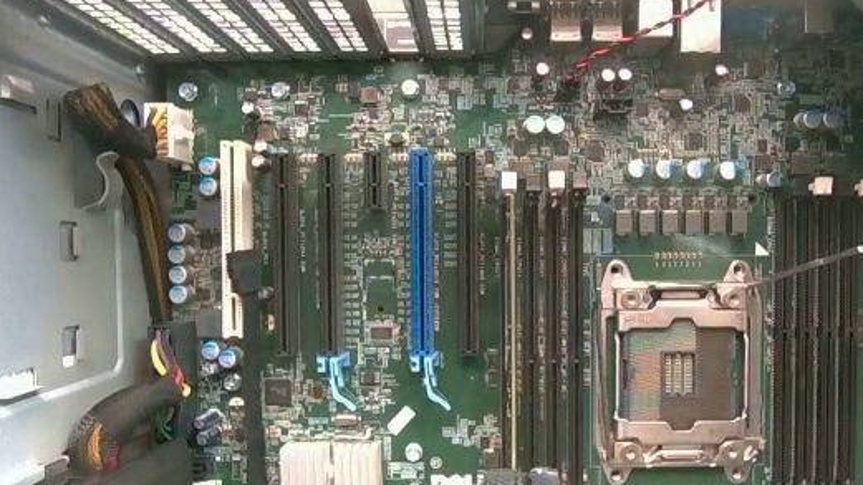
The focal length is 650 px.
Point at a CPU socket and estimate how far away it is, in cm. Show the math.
Location: (679, 343)
Opposite edges: (676, 283), (678, 466)
Apparent size = √((678 − 676)² + (466 − 283)²) = 183 px
Actual size ≈ 8.3 cm
Depth = focal length × actual size ÷ apparent size = 650 × 8.3 ÷ 183 = 29.5 cm
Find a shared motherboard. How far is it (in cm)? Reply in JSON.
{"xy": [418, 310], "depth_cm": 28.7}
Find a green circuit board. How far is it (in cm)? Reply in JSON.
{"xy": [345, 110], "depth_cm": 29.4}
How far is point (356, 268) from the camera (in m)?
0.296
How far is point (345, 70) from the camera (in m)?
0.294
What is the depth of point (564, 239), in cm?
29.5
